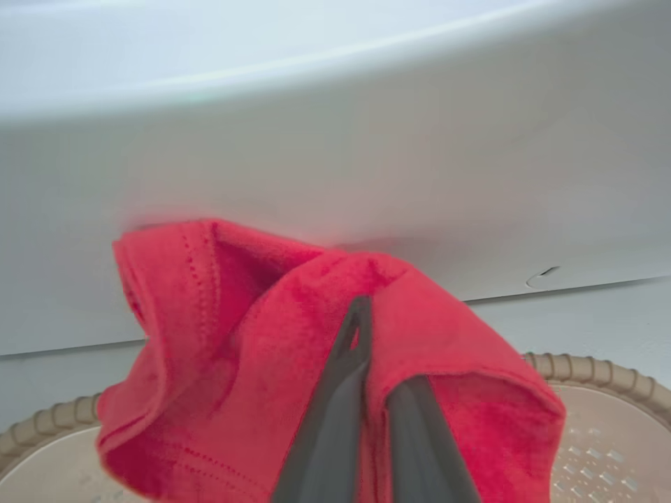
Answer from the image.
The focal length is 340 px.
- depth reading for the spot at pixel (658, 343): 26.0 cm
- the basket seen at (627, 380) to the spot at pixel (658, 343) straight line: 24.6 cm
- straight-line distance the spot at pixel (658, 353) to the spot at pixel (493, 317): 15.6 cm
